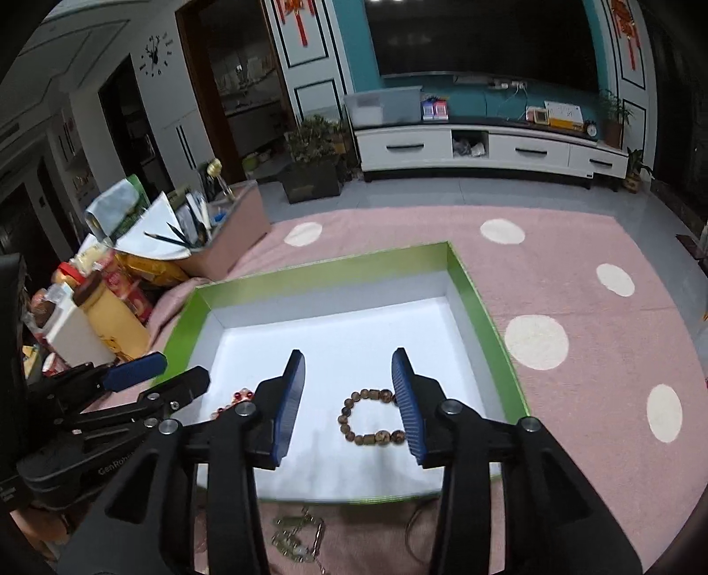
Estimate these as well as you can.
point (x=382, y=189) observed depth (centimetres) ... 163.9
point (x=293, y=404) depth value (centimetres) ... 9.3
point (x=427, y=460) distance from viewpoint (centimetres) ... 6.3
nearer item, point (x=176, y=95) vs point (x=195, y=429) ... point (x=195, y=429)
point (x=176, y=95) to point (x=289, y=243) straight line (centimetres) ... 266.3
